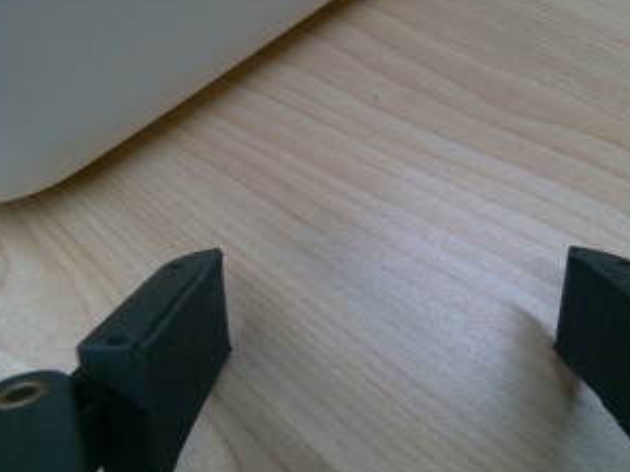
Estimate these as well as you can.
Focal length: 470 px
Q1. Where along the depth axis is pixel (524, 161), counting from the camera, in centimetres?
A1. Around 12.8 centimetres.

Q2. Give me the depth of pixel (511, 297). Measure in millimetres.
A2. Approximately 107 millimetres.

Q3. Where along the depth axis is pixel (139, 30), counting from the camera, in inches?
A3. 3.7 inches.

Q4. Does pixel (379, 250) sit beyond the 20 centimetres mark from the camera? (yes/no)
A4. No.

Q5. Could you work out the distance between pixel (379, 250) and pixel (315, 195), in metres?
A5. Roughly 0.024 metres.

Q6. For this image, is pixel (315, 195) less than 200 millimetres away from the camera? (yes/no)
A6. Yes.

